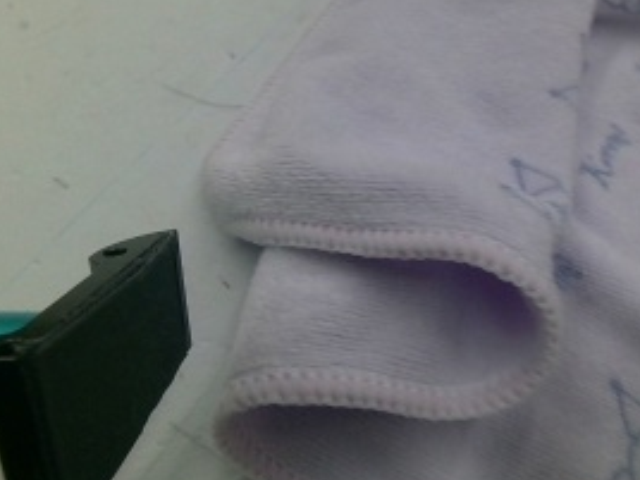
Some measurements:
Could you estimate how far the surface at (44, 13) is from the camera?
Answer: 18.1 cm
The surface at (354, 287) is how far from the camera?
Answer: 9.1 cm
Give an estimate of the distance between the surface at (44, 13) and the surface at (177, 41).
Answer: 4.9 cm
